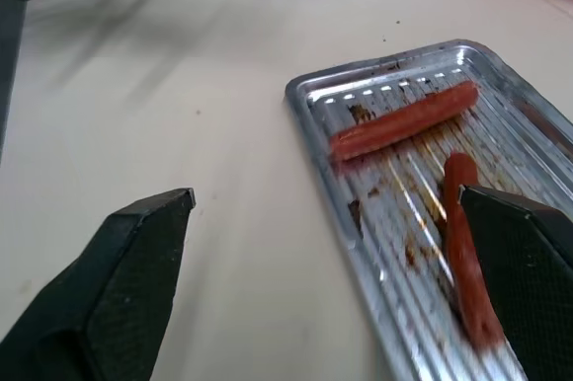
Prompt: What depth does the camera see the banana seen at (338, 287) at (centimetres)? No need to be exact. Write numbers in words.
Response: Not in the image

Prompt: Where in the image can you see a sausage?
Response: (401, 119)

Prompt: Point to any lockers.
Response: Not in view

